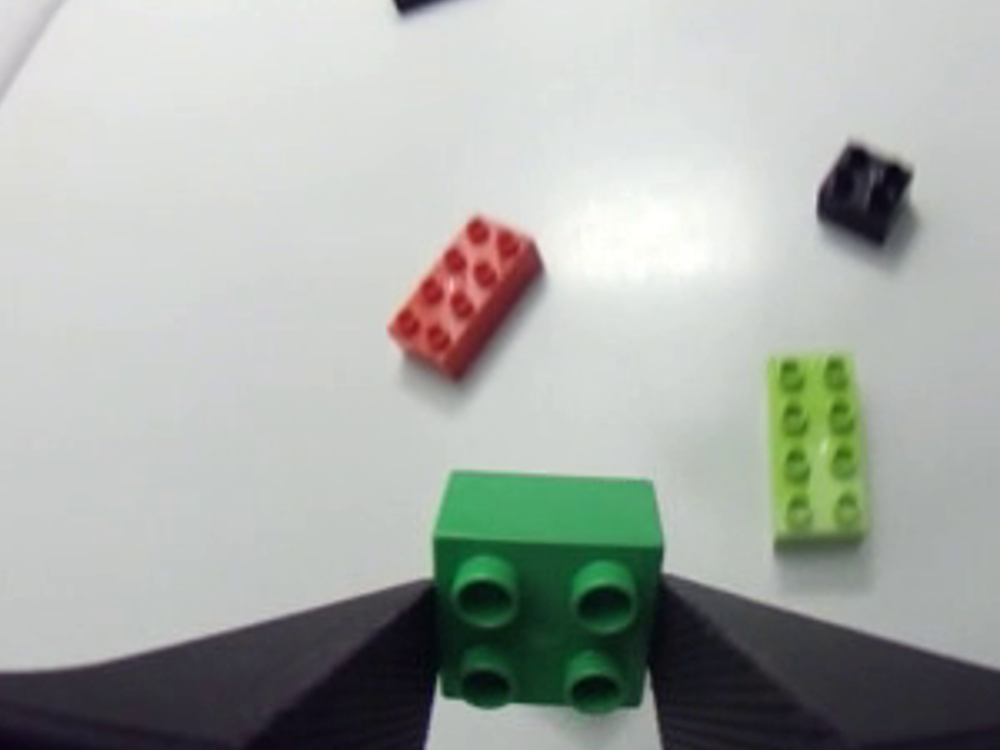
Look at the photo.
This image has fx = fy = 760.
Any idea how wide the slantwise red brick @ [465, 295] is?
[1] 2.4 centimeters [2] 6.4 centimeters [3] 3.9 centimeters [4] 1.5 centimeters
[3] 3.9 centimeters
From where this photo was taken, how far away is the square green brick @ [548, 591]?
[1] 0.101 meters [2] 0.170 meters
[1] 0.101 meters
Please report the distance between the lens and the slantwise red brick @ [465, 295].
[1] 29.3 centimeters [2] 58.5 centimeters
[1] 29.3 centimeters
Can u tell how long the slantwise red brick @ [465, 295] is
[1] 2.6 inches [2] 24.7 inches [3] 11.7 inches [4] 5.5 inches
[1] 2.6 inches
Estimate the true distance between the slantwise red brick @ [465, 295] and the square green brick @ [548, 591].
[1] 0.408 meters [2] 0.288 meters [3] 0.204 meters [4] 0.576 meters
[3] 0.204 meters
